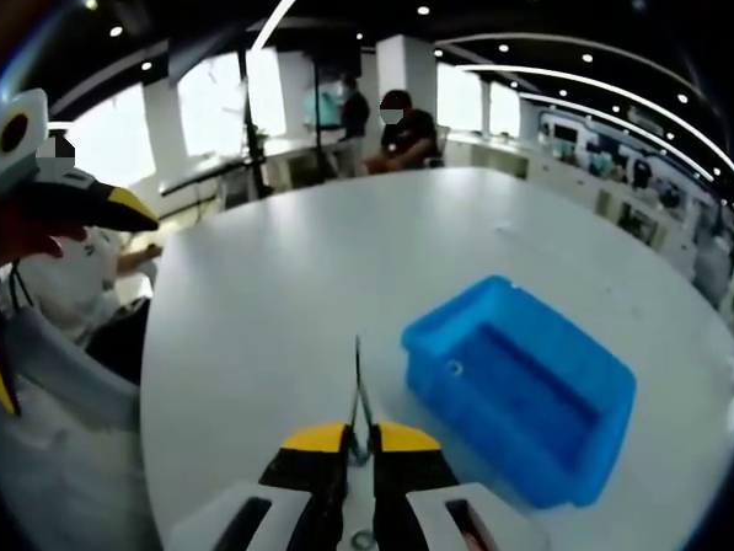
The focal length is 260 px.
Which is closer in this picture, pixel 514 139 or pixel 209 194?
pixel 209 194

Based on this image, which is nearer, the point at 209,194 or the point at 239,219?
the point at 239,219

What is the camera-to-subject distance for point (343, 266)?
0.33 meters

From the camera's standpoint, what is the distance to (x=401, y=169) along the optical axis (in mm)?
1873

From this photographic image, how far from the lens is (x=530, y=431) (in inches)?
5.54

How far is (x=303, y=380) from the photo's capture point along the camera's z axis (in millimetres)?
192

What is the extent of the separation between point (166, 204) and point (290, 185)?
232.4 centimetres

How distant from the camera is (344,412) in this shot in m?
0.17

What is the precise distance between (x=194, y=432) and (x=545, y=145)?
543.2 cm

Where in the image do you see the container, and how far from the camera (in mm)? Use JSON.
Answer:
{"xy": [524, 384], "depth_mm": 175}

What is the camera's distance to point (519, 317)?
0.20 metres

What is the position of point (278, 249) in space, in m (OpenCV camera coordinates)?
(-0.134, -0.042, 0.381)

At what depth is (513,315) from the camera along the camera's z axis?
0.672ft

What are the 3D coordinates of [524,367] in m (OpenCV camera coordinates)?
(0.139, 0.077, 0.188)

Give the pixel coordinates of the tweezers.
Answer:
[359,386]

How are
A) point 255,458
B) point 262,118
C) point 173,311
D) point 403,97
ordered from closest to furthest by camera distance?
point 255,458 → point 173,311 → point 403,97 → point 262,118

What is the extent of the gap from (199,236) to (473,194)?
64.9cm

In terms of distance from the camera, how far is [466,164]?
2658 mm

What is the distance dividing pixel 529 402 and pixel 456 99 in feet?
17.39
